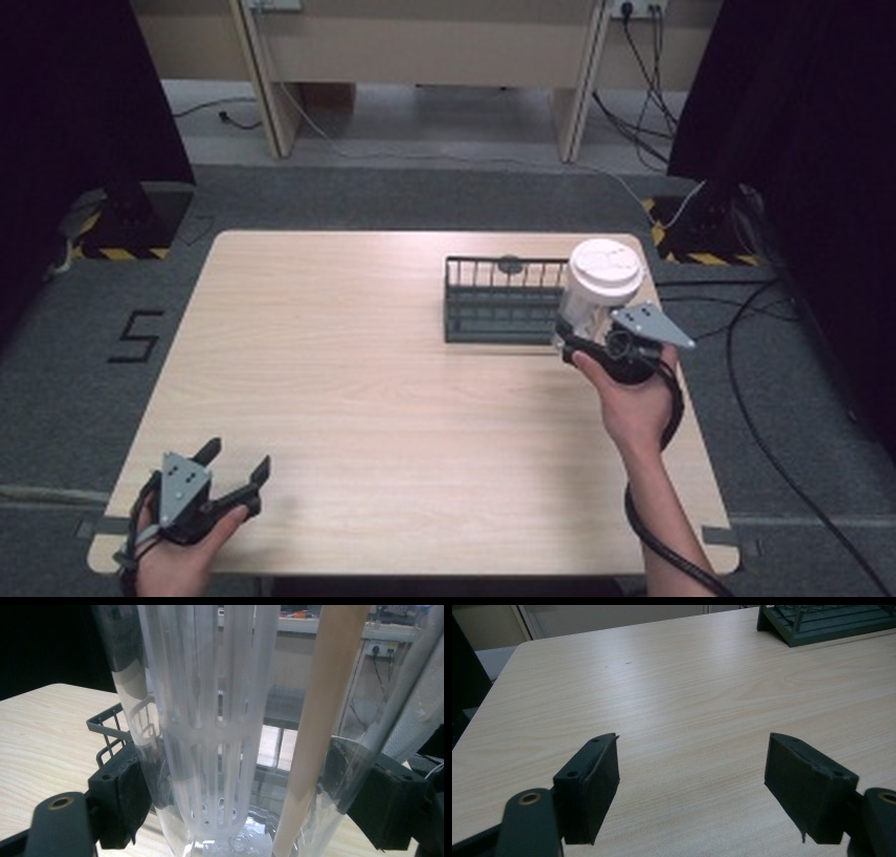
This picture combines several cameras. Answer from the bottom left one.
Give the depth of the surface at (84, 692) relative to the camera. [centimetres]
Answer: The surface at (84, 692) sits about 55.9 cm away.
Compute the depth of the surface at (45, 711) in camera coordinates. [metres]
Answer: That's 0.473 m.
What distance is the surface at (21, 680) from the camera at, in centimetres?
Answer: I'd estimate 104.0 cm.
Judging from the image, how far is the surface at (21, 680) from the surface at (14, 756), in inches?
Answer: Around 37.7 in.
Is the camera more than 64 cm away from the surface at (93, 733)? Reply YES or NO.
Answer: NO
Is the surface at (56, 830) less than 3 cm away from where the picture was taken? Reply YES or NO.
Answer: NO
